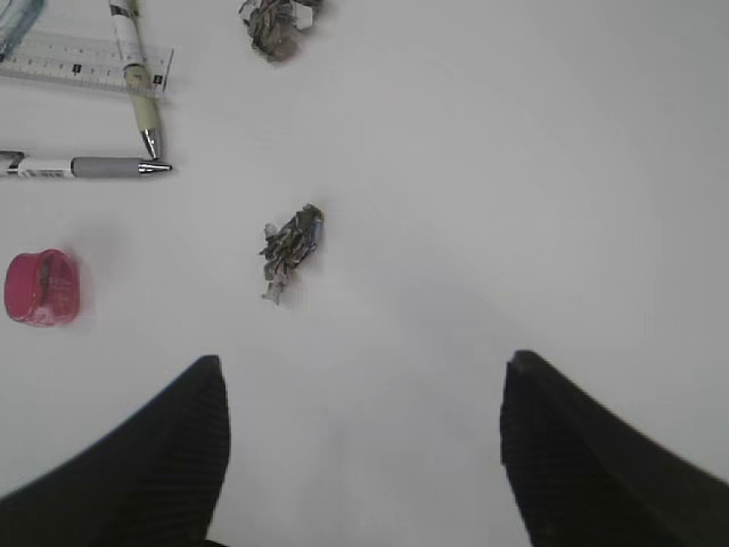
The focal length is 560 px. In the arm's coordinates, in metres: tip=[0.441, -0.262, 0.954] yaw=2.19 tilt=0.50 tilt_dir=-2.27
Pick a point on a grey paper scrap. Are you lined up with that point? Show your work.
Grey paper scrap: pixel (291, 244)
Going straight down, the gripper lands at: (399, 318)
Error right in the image ≈ -0.057 m
Error up in the image ≈ 0.039 m
Image right, in the arm's axes = (cos(yaw), sin(yaw)) = (cos(2.19), sin(2.19)) = (-0.580, 0.814)
Image up, in the arm's axes = (-sin(yaw), cos(yaw)) = (-0.814, -0.580)
Move = error right · image right + error up · image up = -0.057 · (-0.580, 0.814) + 0.039 · (-0.814, -0.580) = (0.001, -0.069) m
New position = tip + move = (0.441, -0.262) + (0.001, -0.069) = (0.442, -0.331) m
Distance to move = √(0.001² + (-0.069)²) = 0.069 m
Lined up (within 0.02 m)? 0.069 ≥ 0.02, so no
